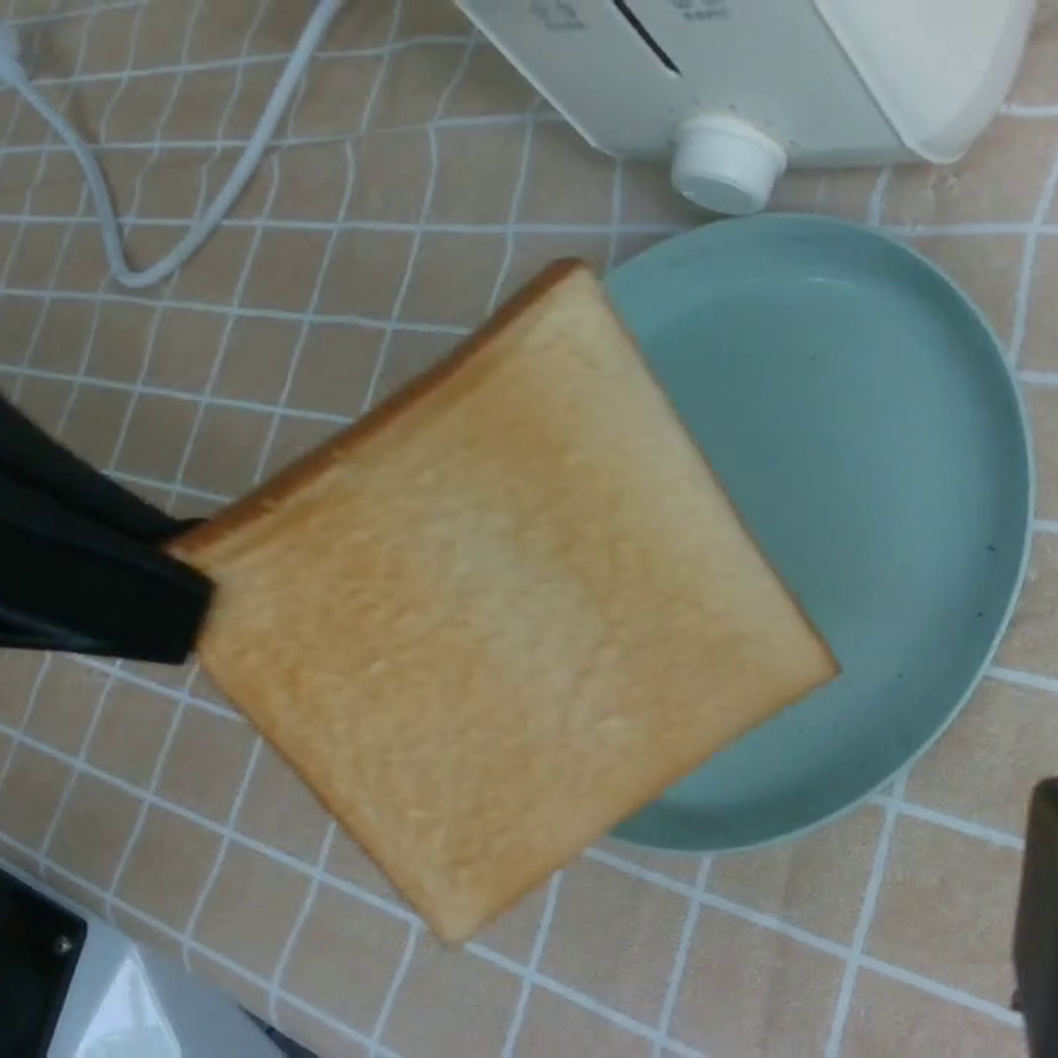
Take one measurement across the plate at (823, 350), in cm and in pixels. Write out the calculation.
Real size ≈ 17.0 cm
Edges: (818, 217), (824, 820)
Size in pixels = sqrt((824 - 818)^2 + (820 - 217)^2) = 603 px
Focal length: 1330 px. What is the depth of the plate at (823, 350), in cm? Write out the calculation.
Depth = focal length * real size / size in pixels = 1330 * 17.0 / 603 = 37.5 cm
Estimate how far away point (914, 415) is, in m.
0.37
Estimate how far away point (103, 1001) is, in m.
0.52
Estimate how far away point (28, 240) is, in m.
0.68
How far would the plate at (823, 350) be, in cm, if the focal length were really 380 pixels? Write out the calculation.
Depth = focal length * real size / size in pixels = 380 * 17.0 / 603 = 10.7 cm
